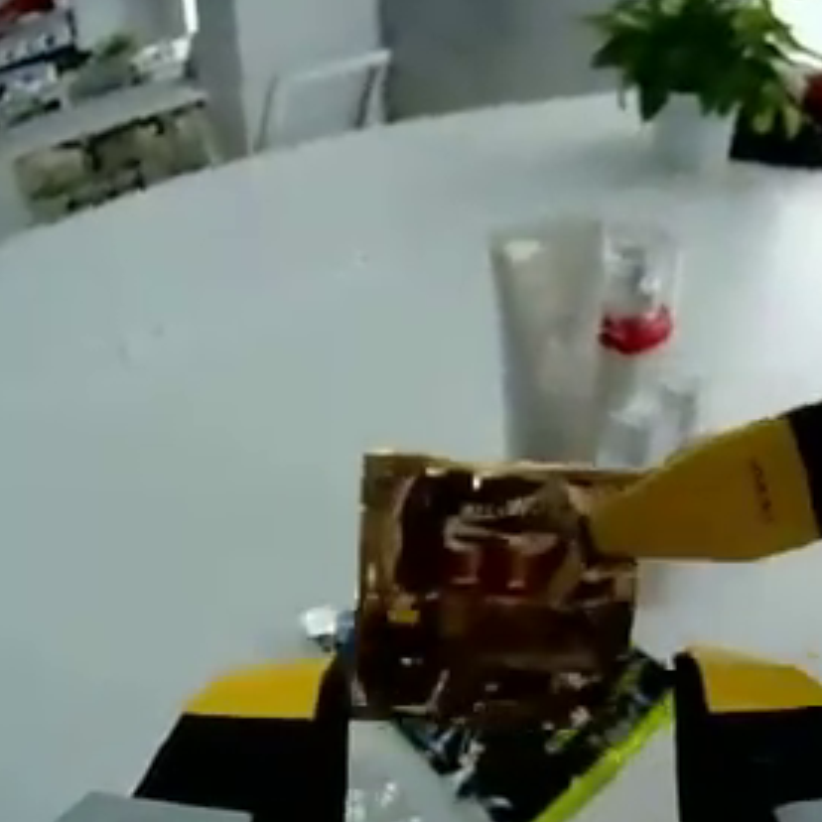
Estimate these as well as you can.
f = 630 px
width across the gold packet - 6.2 cm
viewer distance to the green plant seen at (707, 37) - 80.9 cm
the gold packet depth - 13.0 cm
